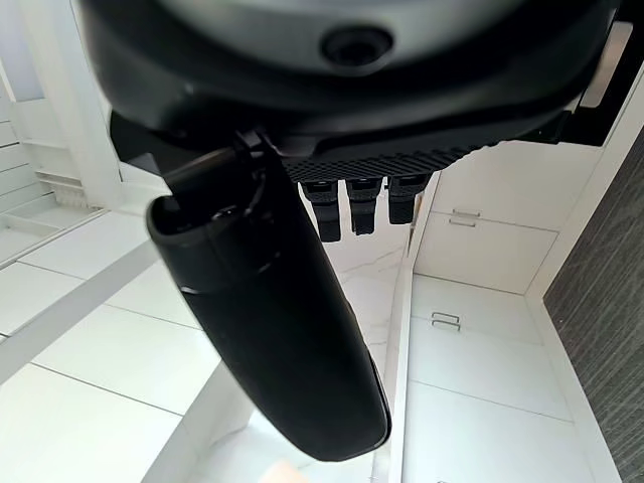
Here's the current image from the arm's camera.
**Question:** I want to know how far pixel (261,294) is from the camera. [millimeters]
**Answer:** 60mm

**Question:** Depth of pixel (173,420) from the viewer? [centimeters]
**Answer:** 107.8cm

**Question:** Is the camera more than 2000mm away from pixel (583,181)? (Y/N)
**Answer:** N

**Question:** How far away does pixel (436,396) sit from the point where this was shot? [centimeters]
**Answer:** 114.6cm

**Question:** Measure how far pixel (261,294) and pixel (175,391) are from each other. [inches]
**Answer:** 52.6in

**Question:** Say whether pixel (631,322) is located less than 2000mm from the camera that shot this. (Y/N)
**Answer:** Y

